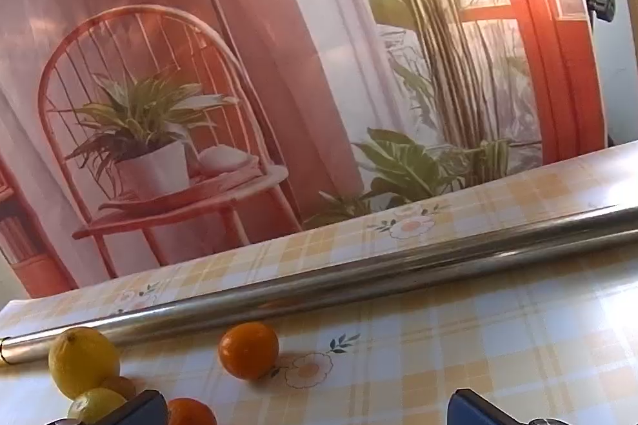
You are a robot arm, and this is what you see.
Is a leftward move in the image the correct choice for getting from the yellow fruit near (83,359) to the orange near (248,350)?
no
Swiping on a touchscreen showing this image from the orange near (248,350) straight over to the yellow fruit near (83,359), would the swipe go left or right?
left
Which side of centre would the lemon near (94,402) appear on in a copy of this photo wrongly mirrored left-to-right once, right or left?
right
Moving the lemon near (94,402) which way, right or left, would make it less off-centre in the picture?
right
